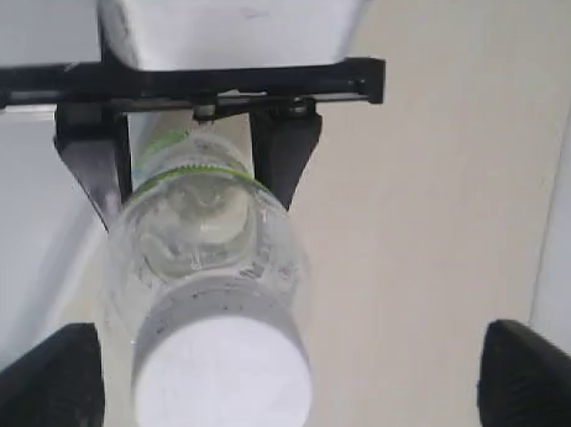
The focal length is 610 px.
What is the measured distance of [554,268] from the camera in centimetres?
49.0

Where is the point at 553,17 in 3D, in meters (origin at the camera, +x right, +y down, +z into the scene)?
(0.221, -0.162, 0.502)

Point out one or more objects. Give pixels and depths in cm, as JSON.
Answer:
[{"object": "cap", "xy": [221, 394], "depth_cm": 13.6}]

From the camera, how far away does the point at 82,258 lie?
340mm

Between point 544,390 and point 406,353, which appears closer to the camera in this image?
point 544,390

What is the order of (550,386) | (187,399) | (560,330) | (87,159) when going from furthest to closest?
1. (560,330)
2. (87,159)
3. (187,399)
4. (550,386)

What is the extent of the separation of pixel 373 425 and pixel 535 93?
0.959ft

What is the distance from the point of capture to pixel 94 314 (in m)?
0.350

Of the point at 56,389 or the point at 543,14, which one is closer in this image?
the point at 56,389

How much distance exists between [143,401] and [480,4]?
0.428m

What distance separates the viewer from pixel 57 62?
1.090 ft

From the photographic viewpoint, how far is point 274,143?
0.256 metres

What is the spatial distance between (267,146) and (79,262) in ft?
0.473

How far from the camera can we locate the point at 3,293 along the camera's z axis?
12.88 inches

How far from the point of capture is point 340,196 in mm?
419

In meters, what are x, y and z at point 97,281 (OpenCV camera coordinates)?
(-0.107, 0.039, 0.349)

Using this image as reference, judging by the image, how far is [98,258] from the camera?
0.346 metres

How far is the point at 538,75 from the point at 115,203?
385mm
